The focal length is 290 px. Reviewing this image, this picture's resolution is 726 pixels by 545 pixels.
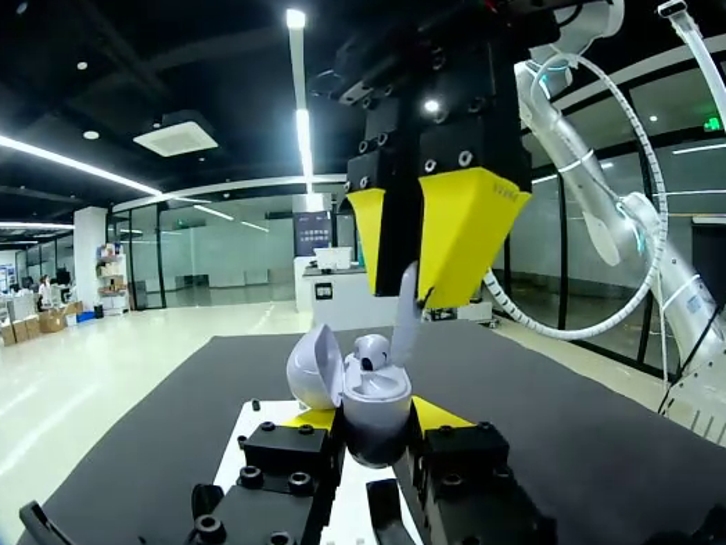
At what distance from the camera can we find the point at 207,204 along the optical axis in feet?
14.577

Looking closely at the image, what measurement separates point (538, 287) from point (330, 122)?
3.029 m

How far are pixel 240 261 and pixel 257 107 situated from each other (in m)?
2.585

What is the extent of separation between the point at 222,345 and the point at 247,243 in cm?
420.8

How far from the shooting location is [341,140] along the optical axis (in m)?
3.646

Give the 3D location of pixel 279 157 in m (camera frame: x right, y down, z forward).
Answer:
(-1.243, -1.687, 3.932)

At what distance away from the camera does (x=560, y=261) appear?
237.1cm

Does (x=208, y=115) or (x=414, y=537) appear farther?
(x=208, y=115)

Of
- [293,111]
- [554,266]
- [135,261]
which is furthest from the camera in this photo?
[135,261]

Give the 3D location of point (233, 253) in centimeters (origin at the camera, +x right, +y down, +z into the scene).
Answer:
(-213.7, -34.0, 448.1)

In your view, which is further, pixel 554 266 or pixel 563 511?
pixel 554 266

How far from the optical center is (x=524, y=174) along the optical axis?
67 mm

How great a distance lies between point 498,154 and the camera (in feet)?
0.201

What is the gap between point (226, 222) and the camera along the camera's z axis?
176.74 inches

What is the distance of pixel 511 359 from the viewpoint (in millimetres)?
455

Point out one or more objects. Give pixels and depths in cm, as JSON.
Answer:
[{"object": "open lavender earbud case", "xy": [374, 397], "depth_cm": 8.8}]

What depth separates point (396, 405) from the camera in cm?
8.7

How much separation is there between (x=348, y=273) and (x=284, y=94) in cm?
193.6
